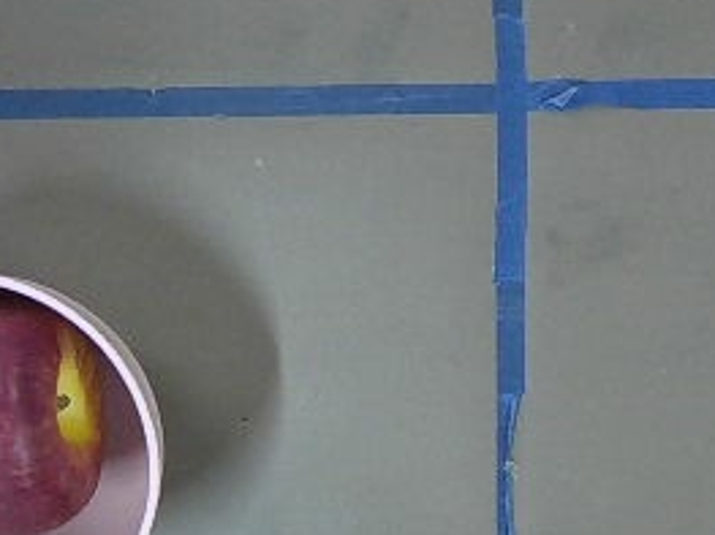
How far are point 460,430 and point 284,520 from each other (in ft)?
0.227

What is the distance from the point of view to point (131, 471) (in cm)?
43.3

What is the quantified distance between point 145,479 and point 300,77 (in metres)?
0.143

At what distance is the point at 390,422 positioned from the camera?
0.433 metres

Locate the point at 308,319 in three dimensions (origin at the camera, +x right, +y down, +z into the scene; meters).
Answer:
(-0.016, 0.017, 0.431)

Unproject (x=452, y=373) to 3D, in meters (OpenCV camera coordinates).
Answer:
(0.032, 0.036, 0.428)

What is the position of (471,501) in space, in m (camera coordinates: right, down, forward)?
(0.039, 0.081, 0.434)

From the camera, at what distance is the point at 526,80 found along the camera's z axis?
0.412 m

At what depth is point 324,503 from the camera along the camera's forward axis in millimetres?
440

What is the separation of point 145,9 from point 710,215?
0.650 ft

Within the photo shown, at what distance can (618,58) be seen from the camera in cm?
40.8

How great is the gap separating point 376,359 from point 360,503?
0.168ft

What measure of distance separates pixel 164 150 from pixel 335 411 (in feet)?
0.343

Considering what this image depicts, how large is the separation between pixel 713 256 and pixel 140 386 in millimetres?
190

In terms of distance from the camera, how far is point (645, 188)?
41.2cm

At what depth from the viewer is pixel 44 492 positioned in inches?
15.16

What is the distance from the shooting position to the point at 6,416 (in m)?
0.377

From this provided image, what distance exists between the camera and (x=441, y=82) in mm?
415
